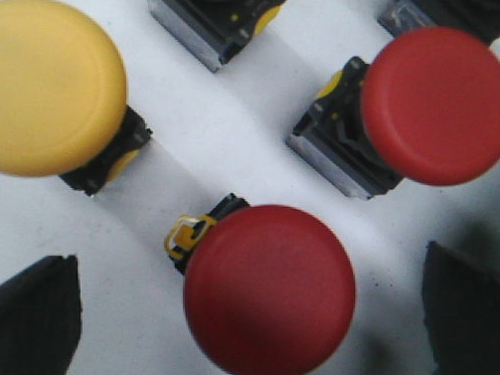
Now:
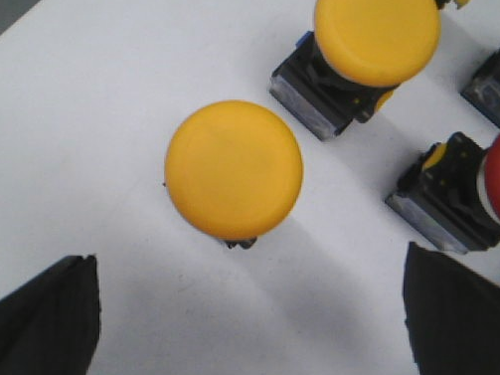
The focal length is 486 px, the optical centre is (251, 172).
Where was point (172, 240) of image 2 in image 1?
[30, 188]
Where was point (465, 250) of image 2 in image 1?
[368, 195]
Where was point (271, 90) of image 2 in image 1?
[151, 11]
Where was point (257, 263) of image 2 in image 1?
[134, 213]
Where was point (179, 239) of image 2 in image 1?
[39, 186]
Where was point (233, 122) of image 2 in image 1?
[26, 24]
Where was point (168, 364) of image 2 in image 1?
hidden
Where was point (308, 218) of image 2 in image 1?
[196, 162]
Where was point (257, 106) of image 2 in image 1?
[65, 5]
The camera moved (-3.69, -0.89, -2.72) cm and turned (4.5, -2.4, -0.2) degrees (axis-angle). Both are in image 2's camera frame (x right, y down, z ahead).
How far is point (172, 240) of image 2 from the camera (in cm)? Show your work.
Match in image 1: (30, 188)
Lens distortion: small
Without the rotation = (30, 188) rotated by (-4.5, 2.4, 0.2) degrees = (53, 225)
Disparity in x = 53 - 172 = -119 px
Pixels from centre = 53 - 251 = -198 px
Depth = (focal length * move right - pixels from centre * move ahead) / disparity = (486 * (-3.69) - (-198) * (-2.72)) / (-119) = (-1793.34 - 538.56) / (-119) = -2331.9 / (-119) = 19.6 cm
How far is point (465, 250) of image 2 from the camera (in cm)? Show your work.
Match in image 1: (368, 195)
Lens distortion: small
Without the rotation = (368, 195) rotated by (-4.5, 2.4, 0.2) degrees = (391, 234)
Disparity in x = 391 - 465 = -74 px
Pixels from centre = 391 - 251 = 140 px
Depth = (focal length * move right - pixels from centre * move ahead) / disparity = (486 * (-3.69) - 140 * (-2.72)) / (-74) = (-1793.34 - (-380.8)) / (-74) = -1412.54 / (-74) = 19.1 cm
